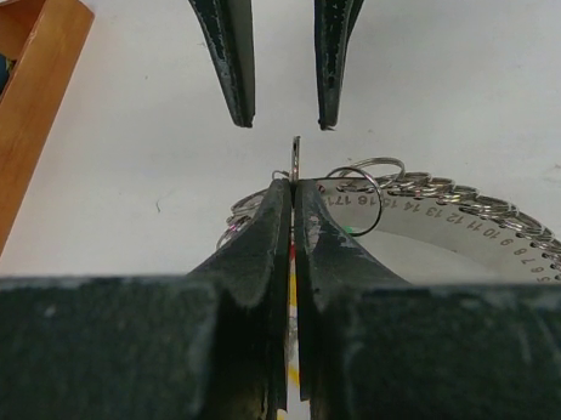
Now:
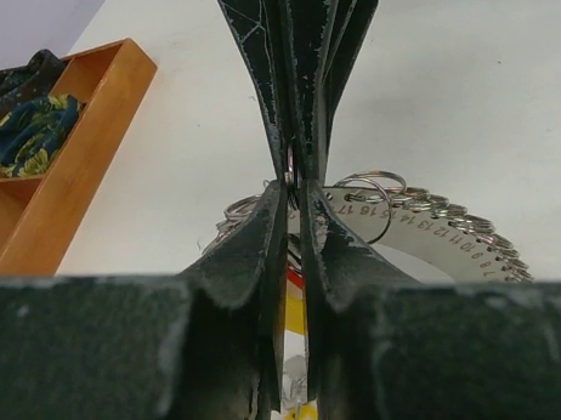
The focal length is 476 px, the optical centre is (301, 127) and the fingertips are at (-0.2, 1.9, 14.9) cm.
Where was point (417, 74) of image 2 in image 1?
[379, 10]
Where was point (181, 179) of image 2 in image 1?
[132, 137]
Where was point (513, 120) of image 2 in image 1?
[481, 57]
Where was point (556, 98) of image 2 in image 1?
[524, 32]
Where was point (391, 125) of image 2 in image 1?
[355, 66]
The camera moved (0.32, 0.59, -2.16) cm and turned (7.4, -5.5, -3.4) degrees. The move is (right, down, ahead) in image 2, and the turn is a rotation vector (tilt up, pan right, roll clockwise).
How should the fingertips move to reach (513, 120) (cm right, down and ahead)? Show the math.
Same point in image 1: (481, 57)
Lens distortion: small
Without the rotation = (481, 57) rotated by (-7.4, 5.5, 3.4) degrees = (536, 130)
Parallax in x = 536 - 513 = 23 px
Pixels from centre = 536 - 301 = 235 px
Depth = (focal length * move right - pixels from centre * move ahead) / parallax = (476 * 0.32 - 235 * (-2.16)) / 23 = (152.32 - (-507.6)) / 23 = 659.92 / 23 = 28.7 cm
Right of the camera = (x - centre x) * depth / focal length = (513 - 301) * 28.7 / 476 = 12.8 cm
Down from the camera = (y - centre y) * depth / focal length = (120 - 127) * 28.7 / 476 = -0.4 cm
From the fingertips = (right, down, depth) - fingertips = (12.8, -0.4, 28.7) - (-0.2, 1.9, 14.9) = (13.0, -2.3, 13.8) cm
Would the fingertips close on that exact spot? no
